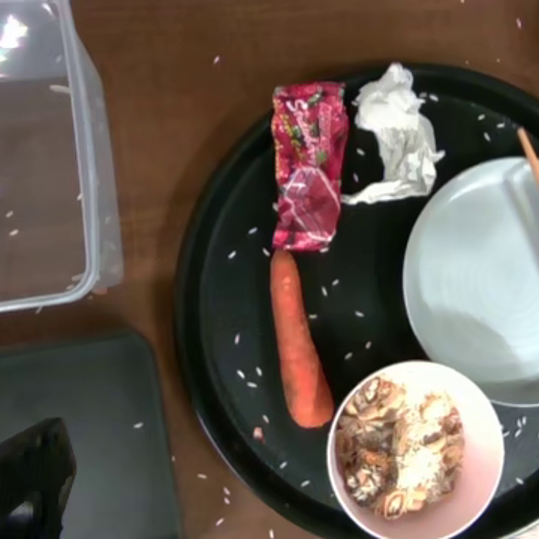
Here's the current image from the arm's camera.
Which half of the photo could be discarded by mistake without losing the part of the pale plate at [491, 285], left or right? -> left
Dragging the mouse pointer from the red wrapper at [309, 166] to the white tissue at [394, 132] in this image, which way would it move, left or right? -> right
